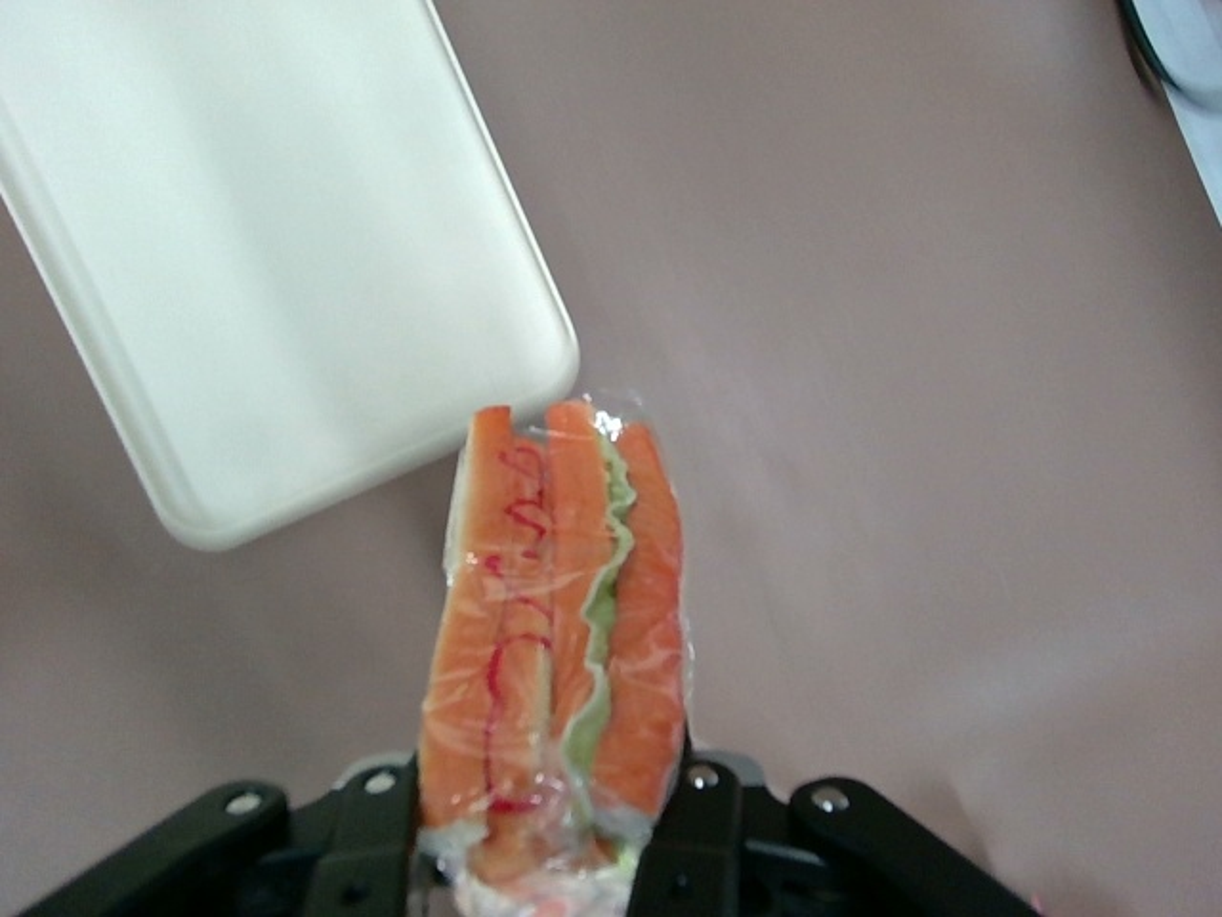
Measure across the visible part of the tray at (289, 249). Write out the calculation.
True size ≈ 26.8 cm
Opposite edges: (54, 301), (479, 115)
Apparent size = √((479 - 54)² + (301 - 115)²) = 464 px
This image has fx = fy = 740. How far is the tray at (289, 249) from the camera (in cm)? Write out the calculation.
Distance from the camera = focal length · true size / apparent size = 740 · 26.8 / 464 = 42.7 cm
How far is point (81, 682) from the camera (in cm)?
45.2
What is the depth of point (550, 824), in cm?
11.4
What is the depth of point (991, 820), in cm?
46.2
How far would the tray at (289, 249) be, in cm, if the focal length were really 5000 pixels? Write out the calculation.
Distance from the camera = focal length · true size / apparent size = 5000 · 26.8 / 464 = 288.8 cm
